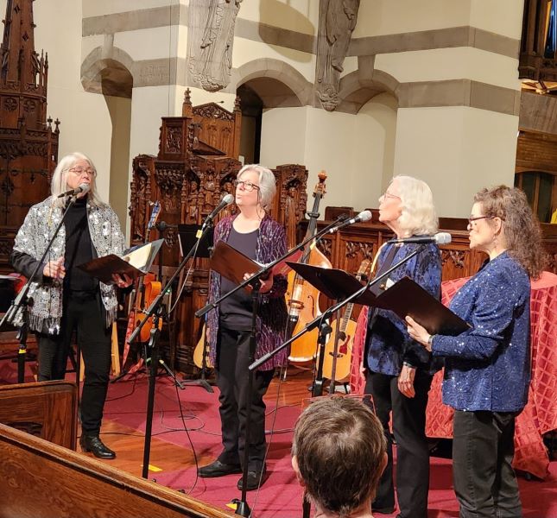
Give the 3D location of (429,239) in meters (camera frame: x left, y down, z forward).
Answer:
(-0.56, -0.07, 3.19)

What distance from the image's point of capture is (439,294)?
3795 mm

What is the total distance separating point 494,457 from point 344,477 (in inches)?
64.7

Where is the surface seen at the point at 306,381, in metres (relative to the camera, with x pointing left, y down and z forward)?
(-0.24, 1.07, 7.57)

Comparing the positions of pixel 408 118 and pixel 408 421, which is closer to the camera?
pixel 408 421

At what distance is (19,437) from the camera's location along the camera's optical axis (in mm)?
2604

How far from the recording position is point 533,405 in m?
4.97

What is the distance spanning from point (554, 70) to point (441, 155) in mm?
1976

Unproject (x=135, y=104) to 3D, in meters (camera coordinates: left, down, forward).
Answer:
(1.71, -1.85, 10.26)

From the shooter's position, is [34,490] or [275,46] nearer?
[34,490]

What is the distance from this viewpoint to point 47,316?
454cm

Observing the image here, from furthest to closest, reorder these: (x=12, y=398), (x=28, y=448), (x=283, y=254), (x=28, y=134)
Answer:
(x=28, y=134) → (x=283, y=254) → (x=12, y=398) → (x=28, y=448)

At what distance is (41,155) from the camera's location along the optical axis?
28.7 feet

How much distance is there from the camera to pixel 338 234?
27.1 ft

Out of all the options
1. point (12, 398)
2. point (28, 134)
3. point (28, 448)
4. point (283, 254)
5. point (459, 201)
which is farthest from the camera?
point (459, 201)

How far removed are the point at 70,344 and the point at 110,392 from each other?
2139mm

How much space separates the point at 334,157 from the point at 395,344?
8191 mm

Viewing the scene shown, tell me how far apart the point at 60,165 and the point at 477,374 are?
2.52 metres

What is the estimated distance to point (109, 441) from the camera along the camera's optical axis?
17.5 ft

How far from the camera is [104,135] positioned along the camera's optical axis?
10898 millimetres

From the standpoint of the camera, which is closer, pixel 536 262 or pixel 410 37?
pixel 536 262

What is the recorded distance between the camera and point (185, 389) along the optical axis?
6.92m

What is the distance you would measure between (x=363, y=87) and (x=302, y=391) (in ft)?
18.8
